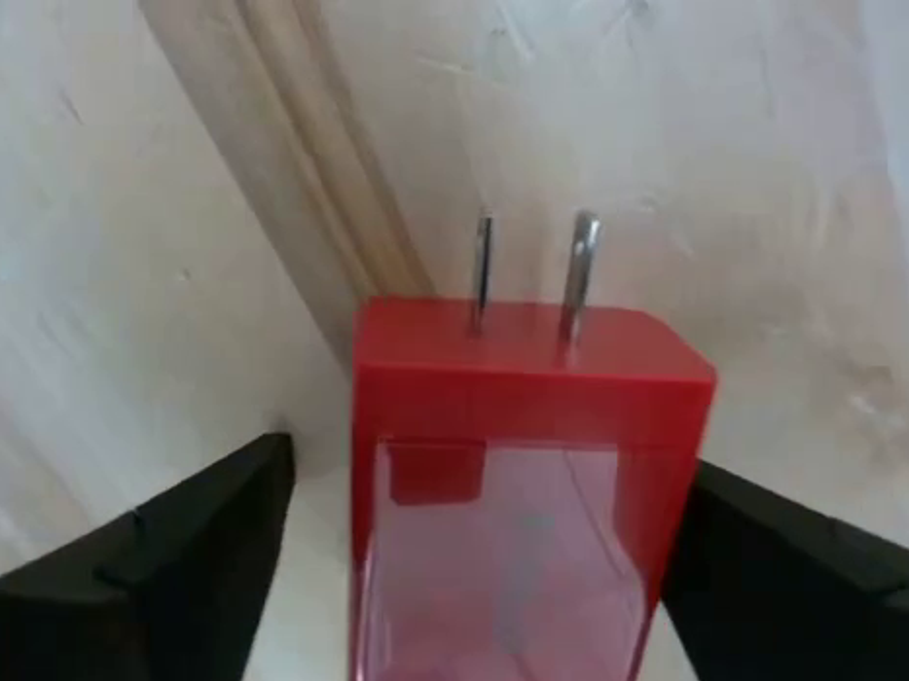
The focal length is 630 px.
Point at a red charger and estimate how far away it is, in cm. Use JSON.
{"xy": [530, 409], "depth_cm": 7.6}
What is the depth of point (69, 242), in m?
0.096
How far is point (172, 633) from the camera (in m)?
0.064
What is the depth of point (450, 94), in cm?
8.9
